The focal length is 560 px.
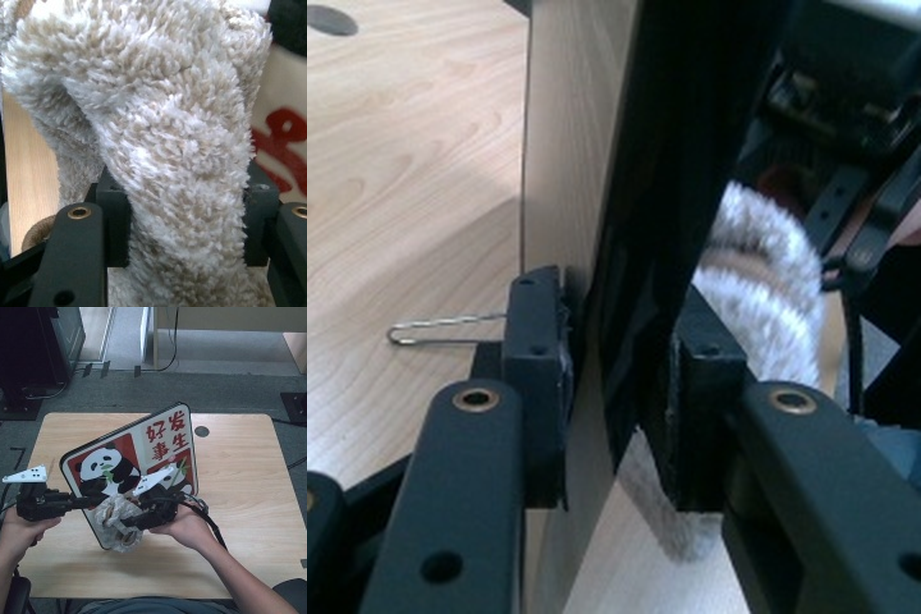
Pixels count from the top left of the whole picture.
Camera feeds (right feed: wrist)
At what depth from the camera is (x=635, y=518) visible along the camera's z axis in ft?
0.932

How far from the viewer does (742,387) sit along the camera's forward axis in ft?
0.268

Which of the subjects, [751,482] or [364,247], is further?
[364,247]

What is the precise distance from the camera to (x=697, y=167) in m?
0.065

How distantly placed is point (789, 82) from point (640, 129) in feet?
0.517

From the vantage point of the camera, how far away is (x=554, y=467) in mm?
82

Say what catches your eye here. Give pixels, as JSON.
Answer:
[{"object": "thin wire stand", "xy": [441, 331]}, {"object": "thin board", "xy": [602, 154]}]

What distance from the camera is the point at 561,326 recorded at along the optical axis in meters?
0.092

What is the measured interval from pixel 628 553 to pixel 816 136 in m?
0.200

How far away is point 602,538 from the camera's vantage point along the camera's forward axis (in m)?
0.268

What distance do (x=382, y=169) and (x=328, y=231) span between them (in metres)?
0.074

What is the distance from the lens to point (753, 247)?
14.6 centimetres

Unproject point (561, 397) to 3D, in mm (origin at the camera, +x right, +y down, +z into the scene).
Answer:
(-8, 13, 82)

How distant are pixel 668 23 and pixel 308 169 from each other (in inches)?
13.34

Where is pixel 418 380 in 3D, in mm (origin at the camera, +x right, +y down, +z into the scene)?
(-100, 37, 273)

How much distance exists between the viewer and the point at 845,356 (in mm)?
491

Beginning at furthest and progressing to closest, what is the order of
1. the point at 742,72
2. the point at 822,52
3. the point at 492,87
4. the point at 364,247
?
the point at 492,87, the point at 364,247, the point at 822,52, the point at 742,72

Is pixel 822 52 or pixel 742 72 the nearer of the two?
pixel 742 72
